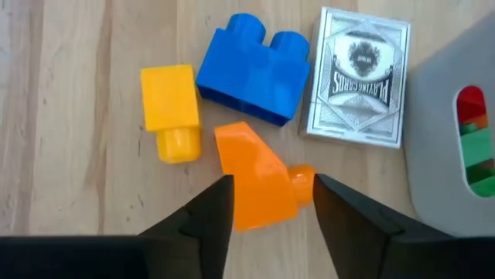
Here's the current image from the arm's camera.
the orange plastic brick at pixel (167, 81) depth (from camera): 5.8 in
